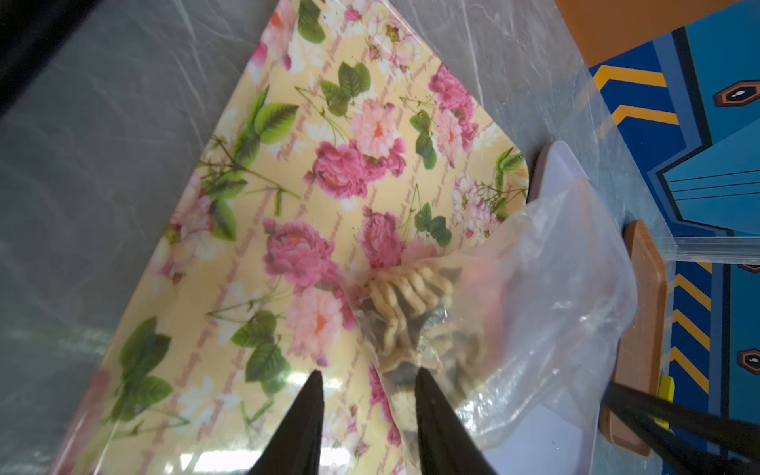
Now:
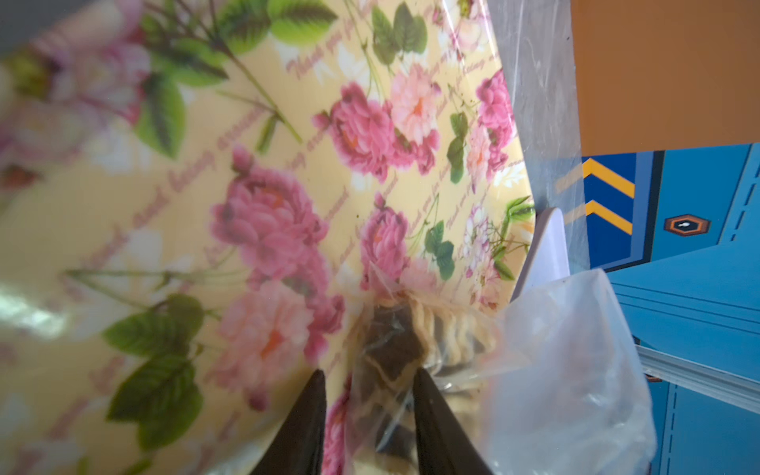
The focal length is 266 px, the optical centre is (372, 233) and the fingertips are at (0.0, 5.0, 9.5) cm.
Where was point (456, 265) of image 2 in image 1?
[453, 231]
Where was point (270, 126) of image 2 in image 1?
[278, 197]
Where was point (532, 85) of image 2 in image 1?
[495, 40]
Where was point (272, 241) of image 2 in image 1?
[301, 265]
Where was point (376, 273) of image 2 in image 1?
[380, 261]
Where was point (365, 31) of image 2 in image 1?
[319, 102]
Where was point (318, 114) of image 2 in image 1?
[305, 175]
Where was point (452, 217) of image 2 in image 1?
[436, 196]
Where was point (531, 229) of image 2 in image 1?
[525, 174]
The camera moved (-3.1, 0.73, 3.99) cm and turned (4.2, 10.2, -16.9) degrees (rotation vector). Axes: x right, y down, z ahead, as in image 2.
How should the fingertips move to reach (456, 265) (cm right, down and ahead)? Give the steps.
Match in image 1: (453, 231)
Lens distortion: small
Without the rotation = (453, 231) rotated by (-4.2, -10.2, 16.9) degrees = (399, 266)
Disparity in x = 399 - 456 = -57 px
Pixels from centre = 399 - 372 = 27 px
Depth = (focal length × move right - pixels from centre × move ahead) / disparity = (266 × (-3.1) - 27 × 3.99) / (-57) = (-824.6 - 107.73) / (-57) = -932.33 / (-57) = 16.4 cm
Right of the camera = (x - centre x) × depth / focal length = (456 - 372) × 16.4 / 266 = 5.2 cm
Down from the camera = (y - centre y) × depth / focal length = (265 - 233) × 16.4 / 266 = 2.0 cm
Offset = (right, down, depth) - fingertips = (5.2, 2.0, 16.4) - (0.0, 5.0, 9.5) = (5.2, -3.0, 6.9) cm
Between the fingers? no
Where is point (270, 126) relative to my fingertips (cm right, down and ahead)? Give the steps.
Match in image 1: (278, 197)
Lens distortion: small
Without the rotation = (278, 197) rotated by (-4.2, -10.2, 16.9) degrees = (236, 180)
Disparity in y = 180 - 126 = 54 px
Pixels from centre = 180 - 233 = -53 px
Depth = (focal length × move down - pixels from centre × move ahead) / disparity = (266 × 0.73 - (-53) × 3.99) / 54 = (194.18 - (-211.47)) / 54 = 405.65 / 54 = 7.5 cm
Right of the camera ≈ -2.9 cm
Down from the camera ≈ -2.8 cm
Offset = (right, down, depth) - fingertips = (-2.9, -2.8, 7.5) - (0.0, 5.0, 9.5) = (-2.9, -7.8, -2.0) cm
Between the fingers? no
